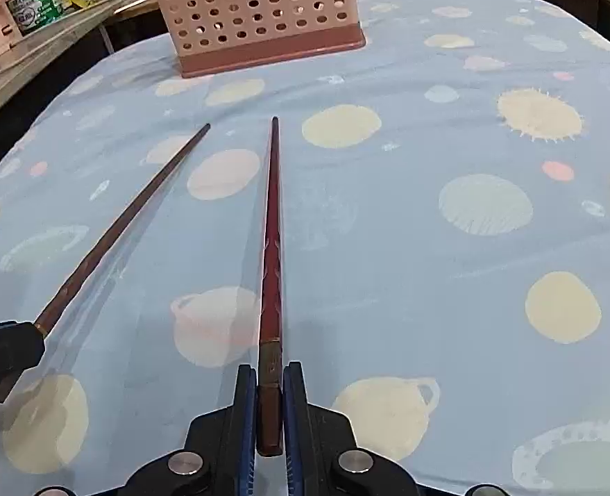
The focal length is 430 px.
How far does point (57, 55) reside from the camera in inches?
18.65

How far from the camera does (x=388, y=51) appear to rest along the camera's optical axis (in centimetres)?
35.3

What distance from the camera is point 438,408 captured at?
0.139 meters

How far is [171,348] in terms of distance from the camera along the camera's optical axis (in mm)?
176

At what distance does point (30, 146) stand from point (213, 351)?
1.159 ft

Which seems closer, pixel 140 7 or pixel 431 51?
pixel 431 51

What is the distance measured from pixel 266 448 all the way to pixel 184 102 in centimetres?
31.6

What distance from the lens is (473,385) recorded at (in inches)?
5.61

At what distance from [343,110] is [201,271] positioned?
0.156 m

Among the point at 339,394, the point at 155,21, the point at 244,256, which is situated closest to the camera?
the point at 339,394

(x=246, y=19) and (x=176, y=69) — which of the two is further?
(x=176, y=69)

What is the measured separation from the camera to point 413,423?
0.449 ft

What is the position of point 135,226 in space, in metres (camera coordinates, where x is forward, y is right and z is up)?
(0.241, -0.100, 0.013)

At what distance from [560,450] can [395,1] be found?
52.9 centimetres

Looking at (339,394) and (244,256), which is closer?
(339,394)

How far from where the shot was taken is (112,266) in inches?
8.65

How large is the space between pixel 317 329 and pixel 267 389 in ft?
0.185

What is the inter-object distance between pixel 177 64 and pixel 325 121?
9.93 inches

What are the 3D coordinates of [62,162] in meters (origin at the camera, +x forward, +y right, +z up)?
(0.326, -0.208, 0.077)

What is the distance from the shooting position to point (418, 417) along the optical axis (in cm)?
13.8

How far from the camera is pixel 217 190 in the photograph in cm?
24.8

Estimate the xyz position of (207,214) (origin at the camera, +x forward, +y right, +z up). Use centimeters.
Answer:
(23.5, -5.4, 1.9)

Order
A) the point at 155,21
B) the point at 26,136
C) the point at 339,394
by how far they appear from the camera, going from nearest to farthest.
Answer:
the point at 339,394
the point at 26,136
the point at 155,21
